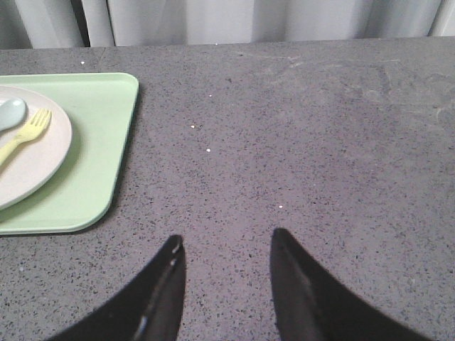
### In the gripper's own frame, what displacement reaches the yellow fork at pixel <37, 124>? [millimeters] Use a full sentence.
The TCP reaches the yellow fork at pixel <37, 124> after a tool-frame translation of 234 millimetres to the left, 37 millimetres down and 319 millimetres forward.

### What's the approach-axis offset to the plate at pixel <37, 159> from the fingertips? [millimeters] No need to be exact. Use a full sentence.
Along the gripper's pointing direction, the plate at pixel <37, 159> lies ahead of the fingertips by 271 millimetres.

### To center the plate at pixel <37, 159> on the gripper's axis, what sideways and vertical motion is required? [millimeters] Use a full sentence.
To line the gripper up with the plate at pixel <37, 159> in its own frame, it should move 215 millimetres to the left and 65 millimetres down.

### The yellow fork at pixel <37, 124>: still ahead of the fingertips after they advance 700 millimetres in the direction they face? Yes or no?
no

